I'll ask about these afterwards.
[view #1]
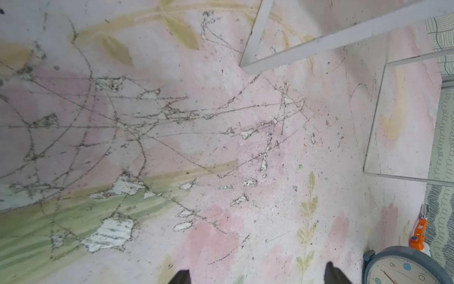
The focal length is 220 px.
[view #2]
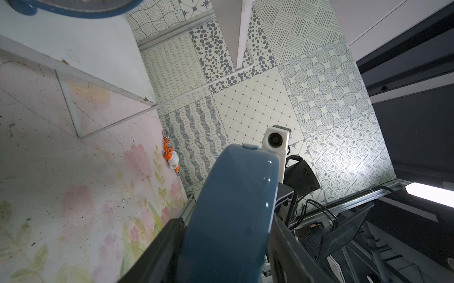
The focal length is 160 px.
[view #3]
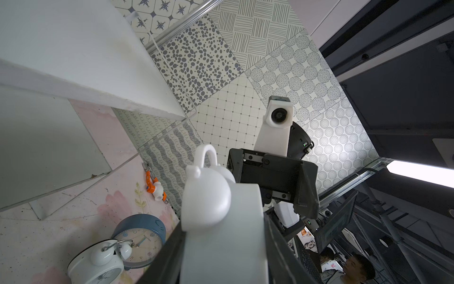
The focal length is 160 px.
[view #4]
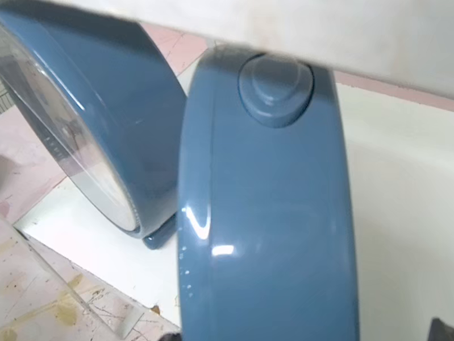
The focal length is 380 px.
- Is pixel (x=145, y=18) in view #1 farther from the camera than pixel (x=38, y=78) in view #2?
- No
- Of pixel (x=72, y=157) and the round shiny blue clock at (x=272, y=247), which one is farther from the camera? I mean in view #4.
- Pixel (x=72, y=157)
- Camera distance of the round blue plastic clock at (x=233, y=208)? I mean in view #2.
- Approximately 0.079 m
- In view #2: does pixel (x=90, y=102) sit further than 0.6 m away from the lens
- No
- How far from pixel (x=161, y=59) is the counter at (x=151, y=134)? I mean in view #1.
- Approximately 0.051 m
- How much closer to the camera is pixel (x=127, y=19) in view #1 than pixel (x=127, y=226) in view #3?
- 0.201 m
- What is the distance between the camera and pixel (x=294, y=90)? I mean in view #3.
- Approximately 0.749 m
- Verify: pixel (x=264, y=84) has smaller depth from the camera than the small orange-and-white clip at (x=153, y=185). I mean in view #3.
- No
